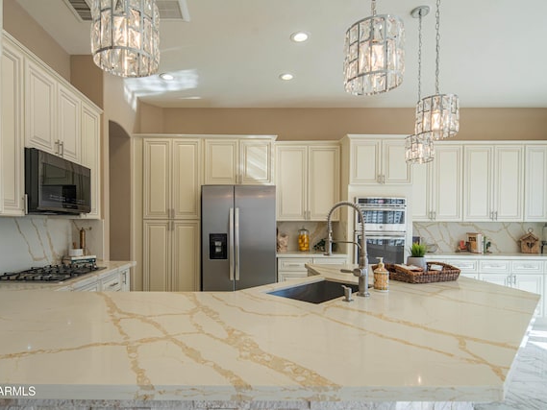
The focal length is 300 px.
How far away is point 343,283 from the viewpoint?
1894 mm

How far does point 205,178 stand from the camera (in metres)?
3.92

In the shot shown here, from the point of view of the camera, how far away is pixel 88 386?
0.70 m

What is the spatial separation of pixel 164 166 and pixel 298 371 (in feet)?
11.8

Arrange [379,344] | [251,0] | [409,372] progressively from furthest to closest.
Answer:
[251,0] > [379,344] > [409,372]

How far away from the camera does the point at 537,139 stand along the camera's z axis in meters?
4.36

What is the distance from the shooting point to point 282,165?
412 cm

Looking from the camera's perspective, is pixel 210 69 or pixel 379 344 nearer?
pixel 379 344

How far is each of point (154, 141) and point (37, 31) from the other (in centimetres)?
159

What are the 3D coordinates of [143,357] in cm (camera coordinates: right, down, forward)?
(-36, 43, 83)

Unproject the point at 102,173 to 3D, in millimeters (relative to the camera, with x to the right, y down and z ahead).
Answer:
(-1768, -328, 3080)

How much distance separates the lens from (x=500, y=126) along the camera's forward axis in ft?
14.3

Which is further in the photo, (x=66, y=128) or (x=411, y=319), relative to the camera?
(x=66, y=128)

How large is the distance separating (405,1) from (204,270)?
10.7 feet

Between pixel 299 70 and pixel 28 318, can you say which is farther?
pixel 299 70

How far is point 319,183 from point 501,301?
9.24ft

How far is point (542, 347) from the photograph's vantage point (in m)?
3.18

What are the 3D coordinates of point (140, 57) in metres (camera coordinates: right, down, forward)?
(-0.55, -0.61, 1.24)

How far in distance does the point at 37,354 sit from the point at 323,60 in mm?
3160

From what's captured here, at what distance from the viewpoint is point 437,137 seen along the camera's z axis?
201cm

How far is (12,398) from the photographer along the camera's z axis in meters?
0.73

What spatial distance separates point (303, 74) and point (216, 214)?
1.92 m

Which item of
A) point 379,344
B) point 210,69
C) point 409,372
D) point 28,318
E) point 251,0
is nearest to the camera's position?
point 409,372
